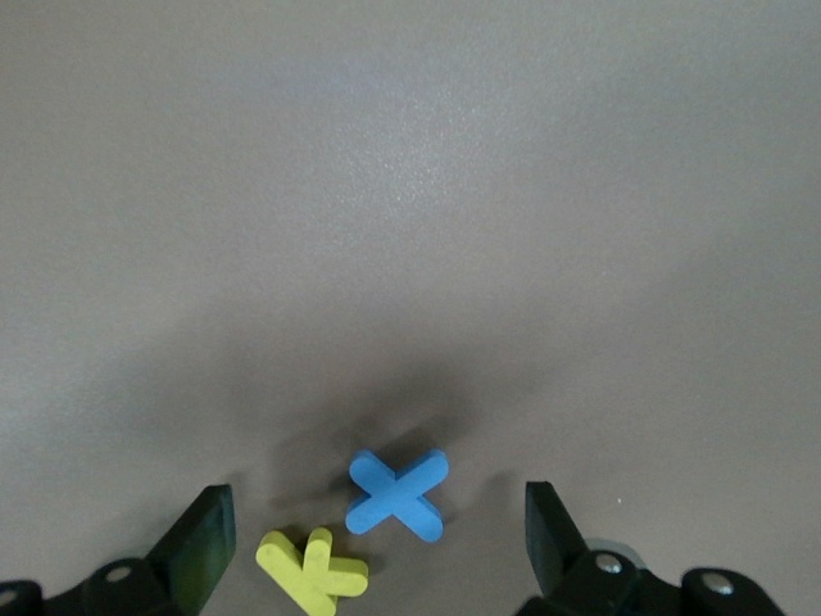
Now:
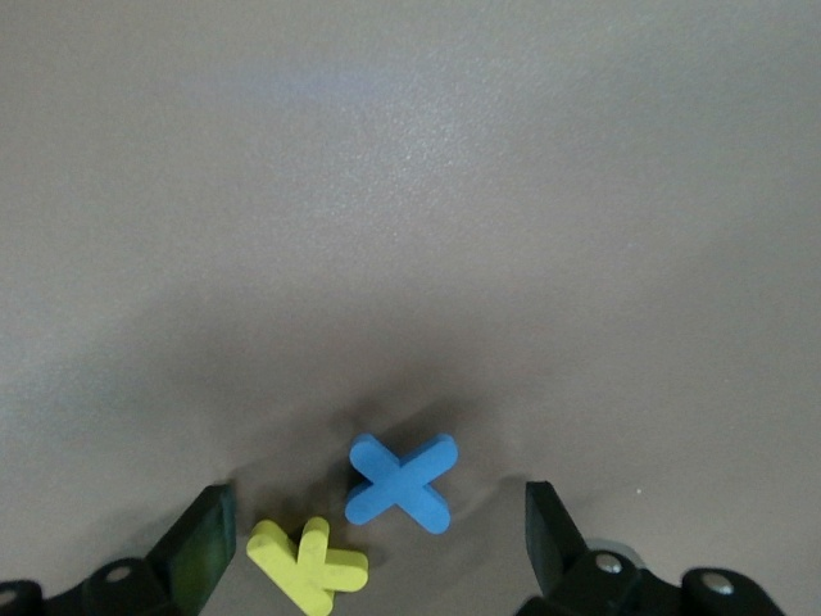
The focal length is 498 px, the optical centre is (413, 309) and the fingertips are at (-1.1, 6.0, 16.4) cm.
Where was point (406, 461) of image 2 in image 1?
[402, 474]
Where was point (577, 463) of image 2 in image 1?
[573, 466]
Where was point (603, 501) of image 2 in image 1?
[600, 501]
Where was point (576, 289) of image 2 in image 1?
[573, 298]
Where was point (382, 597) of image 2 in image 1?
[382, 602]
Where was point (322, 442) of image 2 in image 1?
[324, 457]
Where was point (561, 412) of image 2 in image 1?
[557, 417]
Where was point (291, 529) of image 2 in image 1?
[297, 539]
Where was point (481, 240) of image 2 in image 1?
[482, 250]
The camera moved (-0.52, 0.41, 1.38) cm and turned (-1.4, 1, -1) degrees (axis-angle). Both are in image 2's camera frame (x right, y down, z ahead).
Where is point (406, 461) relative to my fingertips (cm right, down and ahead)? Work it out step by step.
In image 1: (402, 474)
Lens distortion: small
With the camera's turn undone = (402, 474) rotated by (1.4, -1, 1) degrees = (391, 460)
Parallax in x = 391 - 406 = -15 px
Pixels from centre = 391 - 413 = -22 px
Depth = (focal length * move right - pixels from centre * move ahead) / parallax = (498 * (-0.52) - (-22) * 1.38) / (-15) = (-258.96 - (-30.36)) / (-15) = -228.6 / (-15) = 15.2 cm
Right of the camera = (x - centre x) * depth / focal length = (406 - 413) * 15.2 / 498 = -0.2 cm
Down from the camera = (y - centre y) * depth / focal length = (461 - 309) * 15.2 / 498 = 4.6 cm
Offset = (right, down, depth) - fingertips = (-0.2, 4.6, 15.2) - (-1.1, 6.0, 16.4) = (0.9, -1.4, -1.2) cm
Would the fingertips close on that exact spot? maybe
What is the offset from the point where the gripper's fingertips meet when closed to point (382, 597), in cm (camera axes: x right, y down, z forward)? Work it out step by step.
In image 1: (382, 602)
Lens distortion: small
With the camera's turn undone = (382, 602) rotated by (1.4, -1, 1) degrees = (369, 586)
Parallax in x = 369 - 382 = -13 px
Pixels from centre = 369 - 413 = -44 px
Depth = (focal length * move right - pixels from centre * move ahead) / parallax = (498 * (-0.52) - (-44) * 1.38) / (-13) = (-258.96 - (-60.72)) / (-13) = -198.24 / (-13) = 15.2 cm
Right of the camera = (x - centre x) * depth / focal length = (382 - 413) * 15.2 / 498 = -0.9 cm
Down from the camera = (y - centre y) * depth / focal length = (597 - 309) * 15.2 / 498 = 8.8 cm
Offset = (right, down, depth) - fingertips = (-0.9, 8.8, 15.2) - (-1.1, 6.0, 16.4) = (0.2, 2.8, -1.2) cm
Would the fingertips close on that exact spot? no
